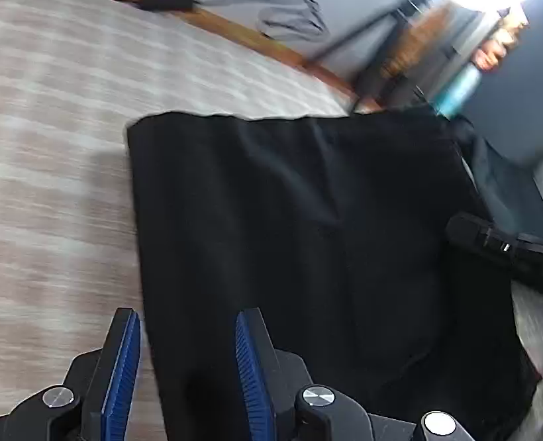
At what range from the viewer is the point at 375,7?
47.6cm

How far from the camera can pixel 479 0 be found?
443mm

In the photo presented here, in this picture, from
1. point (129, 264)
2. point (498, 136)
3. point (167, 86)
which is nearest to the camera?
point (129, 264)

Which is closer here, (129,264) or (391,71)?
(129,264)

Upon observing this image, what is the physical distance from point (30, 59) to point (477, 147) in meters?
0.576

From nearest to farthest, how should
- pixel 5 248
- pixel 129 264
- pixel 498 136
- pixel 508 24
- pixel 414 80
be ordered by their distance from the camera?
pixel 5 248 < pixel 129 264 < pixel 508 24 < pixel 414 80 < pixel 498 136

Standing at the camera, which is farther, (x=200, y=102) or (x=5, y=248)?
(x=200, y=102)

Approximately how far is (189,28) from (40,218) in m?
0.291

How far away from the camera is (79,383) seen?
77mm

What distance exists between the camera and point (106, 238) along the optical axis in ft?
0.584

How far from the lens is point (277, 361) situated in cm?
9.5

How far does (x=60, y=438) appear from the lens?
62mm

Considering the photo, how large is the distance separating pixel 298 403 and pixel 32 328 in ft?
0.360

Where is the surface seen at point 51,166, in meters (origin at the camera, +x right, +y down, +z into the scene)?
(-0.109, -0.028, 0.182)

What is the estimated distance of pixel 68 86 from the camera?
0.224 meters

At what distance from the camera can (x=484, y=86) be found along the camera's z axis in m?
0.663

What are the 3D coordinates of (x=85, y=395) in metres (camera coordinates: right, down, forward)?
(-0.037, 0.037, 0.073)

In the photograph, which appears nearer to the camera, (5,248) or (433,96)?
(5,248)

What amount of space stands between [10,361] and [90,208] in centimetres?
8.6

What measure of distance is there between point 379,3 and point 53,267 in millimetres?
504

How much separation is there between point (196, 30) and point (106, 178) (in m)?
0.252

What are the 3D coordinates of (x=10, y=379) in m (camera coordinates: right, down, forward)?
(-0.090, 0.058, 0.115)

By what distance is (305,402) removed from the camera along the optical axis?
0.079m
